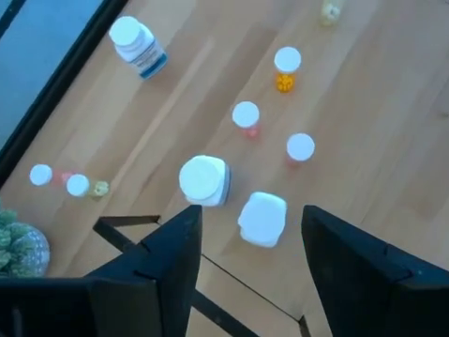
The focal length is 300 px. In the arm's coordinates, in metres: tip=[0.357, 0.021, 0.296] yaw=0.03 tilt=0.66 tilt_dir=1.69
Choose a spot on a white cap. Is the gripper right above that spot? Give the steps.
White cap: at (288, 56)
Going straight down, the gripper lands at: (247, 254)
Offset right in the image ≈ 0.047 m
Offset up in the image ≈ 0.191 m
Image right, in the arm's axes = (cos(yaw), sin(yaw)) = (cos(0.03), sin(0.03)) = (1.000, 0.030)
Image up, in the arm's axes = (-sin(yaw), cos(yaw)) = (-0.030, 1.000)
Move = offset right × image right + offset up × image up = 0.047 × (1.000, 0.030) + 0.191 × (-0.030, 1.000) = (0.041, 0.192) m
New position = tip + move = (0.357, 0.021) + (0.041, 0.192) = (0.398, 0.213) m
Distance to move = √(0.041² + 0.192²) = 0.196 m
Lined up (within 0.02 m)? 0.196 ≥ 0.02, so no
